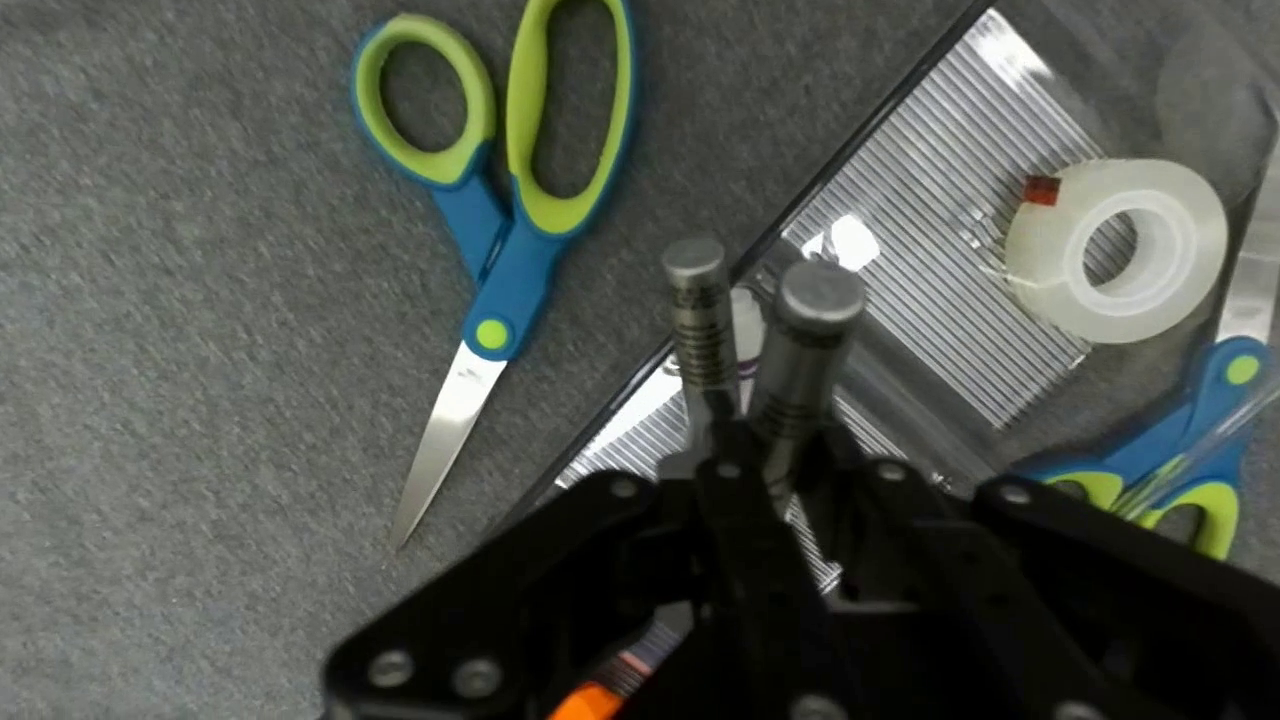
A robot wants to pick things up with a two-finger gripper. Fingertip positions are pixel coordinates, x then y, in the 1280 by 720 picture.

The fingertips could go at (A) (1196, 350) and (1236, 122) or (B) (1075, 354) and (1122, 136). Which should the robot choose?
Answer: B

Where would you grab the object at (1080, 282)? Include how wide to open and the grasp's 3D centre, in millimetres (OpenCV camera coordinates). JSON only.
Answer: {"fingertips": [[1053, 361], [1152, 126]], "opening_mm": 80, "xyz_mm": [152, -38, 243]}

